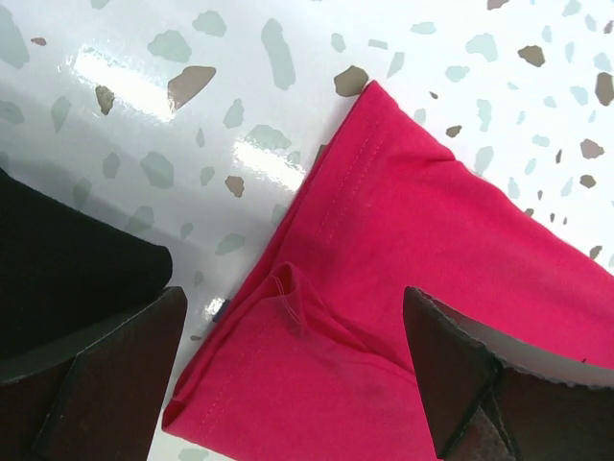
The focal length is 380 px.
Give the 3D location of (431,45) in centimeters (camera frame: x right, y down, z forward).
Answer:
(6.3, -10.1, 19.9)

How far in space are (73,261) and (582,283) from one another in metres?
0.294

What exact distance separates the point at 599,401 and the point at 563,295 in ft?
0.787

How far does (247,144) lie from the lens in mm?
183

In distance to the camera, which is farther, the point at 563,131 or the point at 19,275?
the point at 563,131

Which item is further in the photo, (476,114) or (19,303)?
(476,114)

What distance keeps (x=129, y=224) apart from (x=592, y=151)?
28.1cm

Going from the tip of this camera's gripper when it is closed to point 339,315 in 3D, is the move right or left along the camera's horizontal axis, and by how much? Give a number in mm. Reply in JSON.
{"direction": "right", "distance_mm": 22}

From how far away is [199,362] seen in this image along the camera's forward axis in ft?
0.622

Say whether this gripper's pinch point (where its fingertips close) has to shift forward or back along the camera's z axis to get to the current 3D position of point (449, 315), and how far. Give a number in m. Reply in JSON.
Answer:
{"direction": "back", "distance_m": 0.039}

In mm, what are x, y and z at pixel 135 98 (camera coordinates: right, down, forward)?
(-79, -60, 166)

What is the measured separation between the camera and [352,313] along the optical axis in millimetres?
209

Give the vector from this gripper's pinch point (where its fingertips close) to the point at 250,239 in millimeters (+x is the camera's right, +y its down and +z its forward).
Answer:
(-24, -21, 43)

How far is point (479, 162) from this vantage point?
0.220 m

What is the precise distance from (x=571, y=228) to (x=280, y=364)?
0.211 meters

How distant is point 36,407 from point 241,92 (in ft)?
0.489

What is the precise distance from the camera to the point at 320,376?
21.2 centimetres

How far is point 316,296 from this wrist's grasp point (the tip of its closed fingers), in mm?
53

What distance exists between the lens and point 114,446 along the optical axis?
0.308 feet

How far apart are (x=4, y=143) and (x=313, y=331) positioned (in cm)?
16.5

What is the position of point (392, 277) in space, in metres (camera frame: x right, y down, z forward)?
(0.045, 0.025, 0.211)

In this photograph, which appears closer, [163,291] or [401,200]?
[163,291]

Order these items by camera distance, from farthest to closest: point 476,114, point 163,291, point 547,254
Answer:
1. point 547,254
2. point 476,114
3. point 163,291

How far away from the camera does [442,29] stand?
0.199 m

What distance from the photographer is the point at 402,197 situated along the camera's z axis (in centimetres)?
20.5

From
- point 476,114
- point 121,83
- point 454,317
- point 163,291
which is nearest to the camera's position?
point 454,317

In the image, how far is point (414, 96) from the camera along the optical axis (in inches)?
7.94
